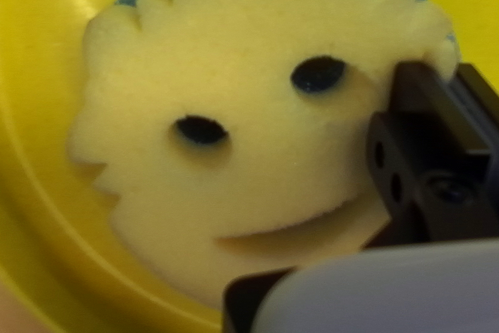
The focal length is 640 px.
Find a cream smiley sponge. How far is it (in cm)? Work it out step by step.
Pixel: (243, 56)
Edge pixels: (102, 189), (449, 20)
Size in the image = sqrt((449 - 102)**2 + (189 - 20)**2) = 386 px
Physical size ~ 9.6 cm
Depth = focal length * physical size / size in the image = 640 * 9.6 / 386 = 15.9 cm
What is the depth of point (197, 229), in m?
0.18
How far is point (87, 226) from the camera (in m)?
0.22
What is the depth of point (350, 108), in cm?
15.7
